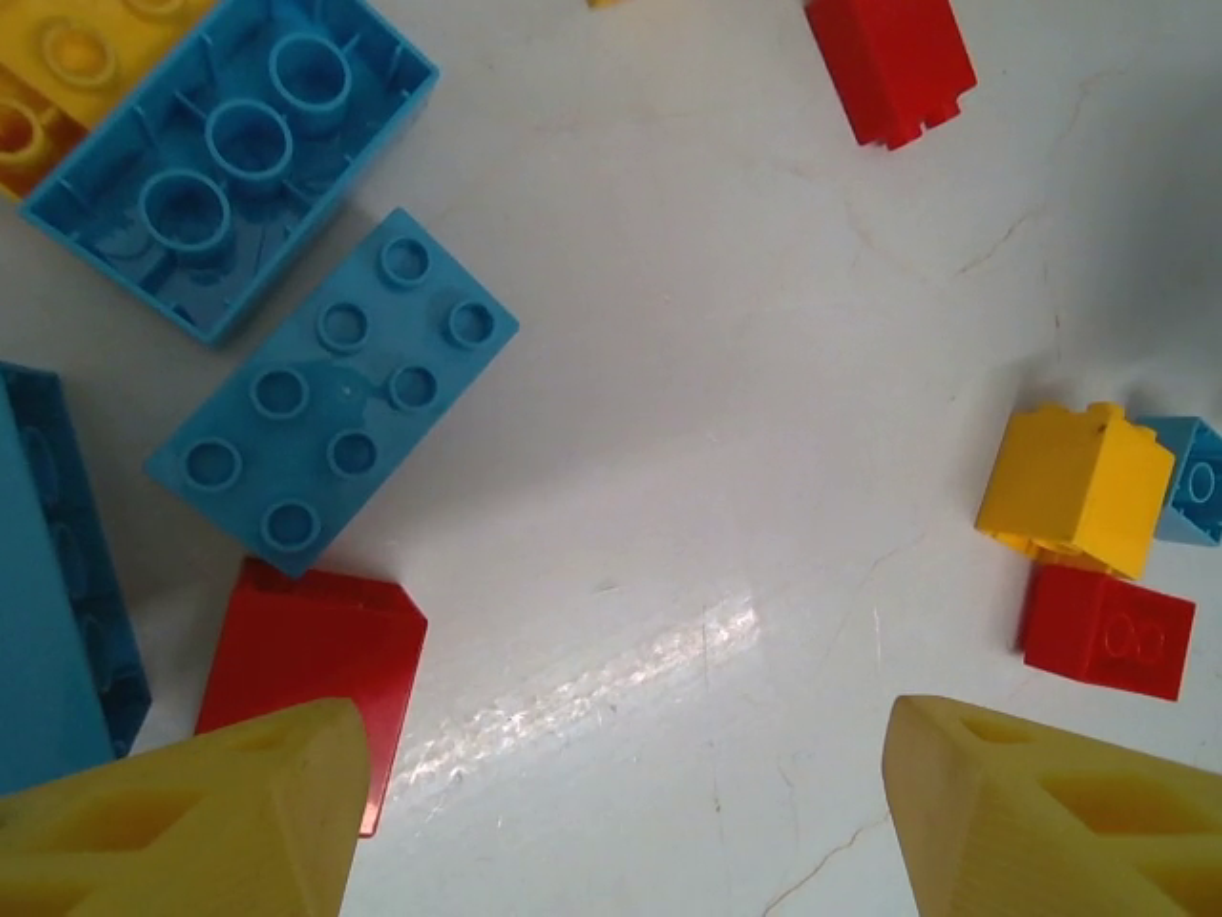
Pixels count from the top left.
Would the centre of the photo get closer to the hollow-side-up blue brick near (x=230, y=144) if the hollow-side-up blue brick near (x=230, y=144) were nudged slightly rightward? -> yes
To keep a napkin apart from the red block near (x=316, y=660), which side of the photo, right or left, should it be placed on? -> right
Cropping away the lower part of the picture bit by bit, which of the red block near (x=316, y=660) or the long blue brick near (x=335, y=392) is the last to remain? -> the long blue brick
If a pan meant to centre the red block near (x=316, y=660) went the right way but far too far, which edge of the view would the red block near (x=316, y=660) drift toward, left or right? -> right
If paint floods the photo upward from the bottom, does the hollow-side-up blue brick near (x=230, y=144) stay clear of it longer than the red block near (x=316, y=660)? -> yes
